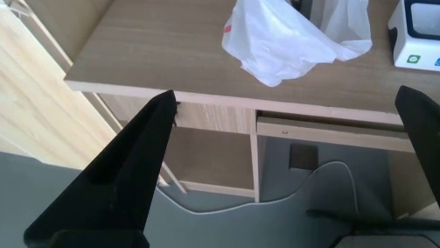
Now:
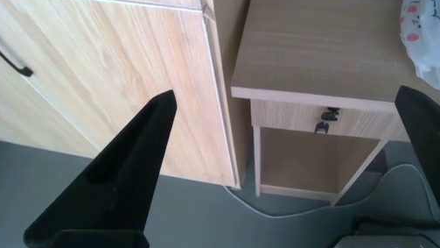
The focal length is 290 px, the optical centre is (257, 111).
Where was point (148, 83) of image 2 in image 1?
[13, 79]
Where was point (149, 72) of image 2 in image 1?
[5, 67]
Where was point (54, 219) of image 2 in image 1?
on the gripper
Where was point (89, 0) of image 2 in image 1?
out of view
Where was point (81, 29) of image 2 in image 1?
out of view
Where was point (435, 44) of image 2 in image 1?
[235, 34]
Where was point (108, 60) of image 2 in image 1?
out of view
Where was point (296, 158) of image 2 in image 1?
[219, 155]
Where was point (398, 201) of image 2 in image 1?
[324, 199]
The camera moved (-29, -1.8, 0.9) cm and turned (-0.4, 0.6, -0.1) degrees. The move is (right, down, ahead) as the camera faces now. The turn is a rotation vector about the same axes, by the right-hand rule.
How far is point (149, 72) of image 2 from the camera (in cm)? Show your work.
Match in image 1: (5, 67)
Lens distortion: small
Corrected for the turn = (5, 67) rotated by (0.4, -0.6, 0.1) degrees = (-1, 64)
Shift in x = -1 − 149 = -150 px
Pixels from centre = -1 − 257 = -258 px
Depth = (focal length × move right − pixels from centre × move ahead) / shift = (290 × (-29) − (-258) × 0.9) / (-150) = (-8410 − (-232.2)) / (-150) = -8177.8 / (-150) = 54.5 cm
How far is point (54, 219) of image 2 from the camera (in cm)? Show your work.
Match in image 1: it moves with the camera, so can't triangulate
Depth ≈ 7.2 cm
